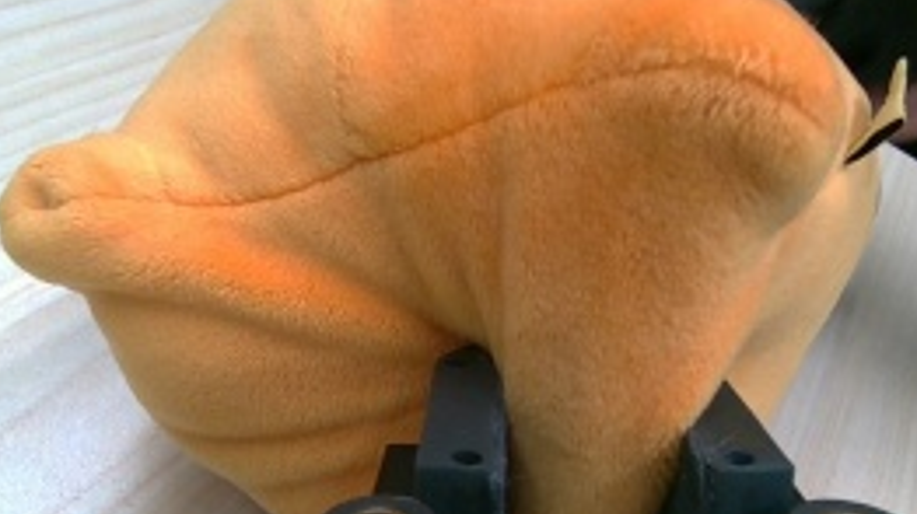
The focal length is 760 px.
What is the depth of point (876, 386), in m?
0.249
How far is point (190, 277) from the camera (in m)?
0.088
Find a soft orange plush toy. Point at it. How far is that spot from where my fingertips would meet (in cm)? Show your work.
Where the fingertips would meet: at (568, 420), depth ≈ 11.4 cm
Soft orange plush toy: at (495, 152), depth ≈ 7.7 cm
Ahead = object depth − fingertip depth = 7.7 − 11.4 = -3.7 cm
Right of the fingertips ≈ -1.0 cm
Down from the fingertips ≈ -3.0 cm
Total distance = √(ahead² + right² + down²) = √((-3.7)² + (-1.0)² + (-3.0)²) = 4.9 cm
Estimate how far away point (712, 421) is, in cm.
8.5
